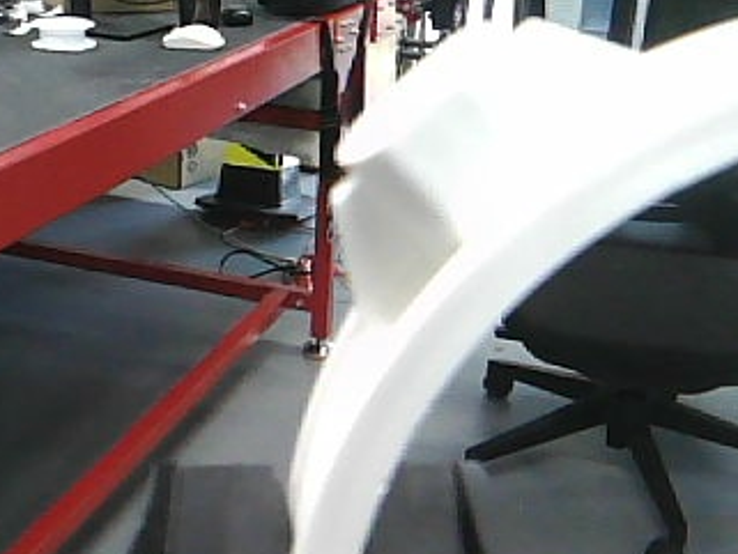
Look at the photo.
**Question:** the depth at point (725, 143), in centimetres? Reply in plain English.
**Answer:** Point (725, 143) appears at a camera distance of 8.2cm.

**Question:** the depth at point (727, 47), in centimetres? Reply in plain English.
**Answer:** Point (727, 47) appears at a camera distance of 8.8cm.

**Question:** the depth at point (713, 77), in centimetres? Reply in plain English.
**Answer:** Point (713, 77) appears at a camera distance of 8.4cm.

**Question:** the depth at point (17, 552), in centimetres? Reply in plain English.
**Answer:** Point (17, 552) appears at a camera distance of 161.7cm.

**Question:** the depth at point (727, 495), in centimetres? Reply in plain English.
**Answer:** Point (727, 495) appears at a camera distance of 207.2cm.

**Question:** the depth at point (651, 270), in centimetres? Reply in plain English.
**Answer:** Point (651, 270) appears at a camera distance of 200.6cm.

